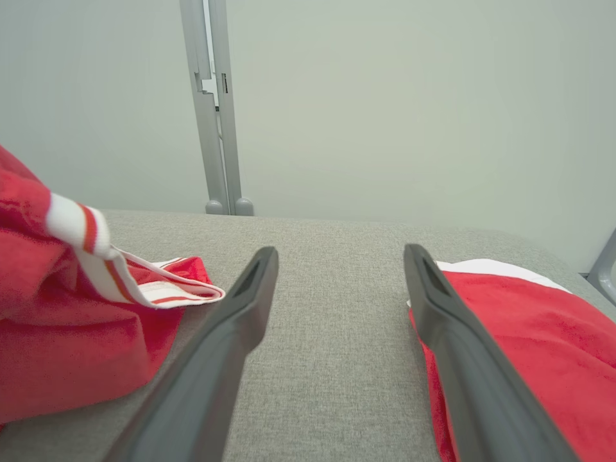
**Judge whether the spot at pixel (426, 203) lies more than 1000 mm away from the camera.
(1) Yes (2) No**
(2)

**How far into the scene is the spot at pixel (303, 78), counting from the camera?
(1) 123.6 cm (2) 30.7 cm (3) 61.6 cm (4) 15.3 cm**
(3)

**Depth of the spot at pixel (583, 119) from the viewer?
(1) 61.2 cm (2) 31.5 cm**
(1)

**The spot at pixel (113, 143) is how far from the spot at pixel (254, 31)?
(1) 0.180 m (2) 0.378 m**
(2)

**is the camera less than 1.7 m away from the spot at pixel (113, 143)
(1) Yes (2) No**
(1)

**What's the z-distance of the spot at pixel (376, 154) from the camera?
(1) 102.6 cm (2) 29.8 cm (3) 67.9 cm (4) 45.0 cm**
(3)

